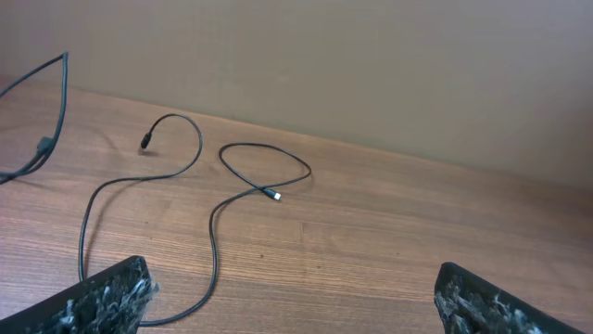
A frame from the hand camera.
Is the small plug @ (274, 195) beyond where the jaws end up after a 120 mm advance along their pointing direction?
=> yes
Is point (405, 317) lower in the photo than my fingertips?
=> Yes.
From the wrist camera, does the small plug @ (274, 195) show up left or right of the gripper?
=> I'm going with left.
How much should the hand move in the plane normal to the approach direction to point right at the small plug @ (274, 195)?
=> Move the gripper 31 mm left and 148 mm down.
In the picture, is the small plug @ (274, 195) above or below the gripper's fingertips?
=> In the picture, the small plug @ (274, 195) is above the gripper's fingertips.
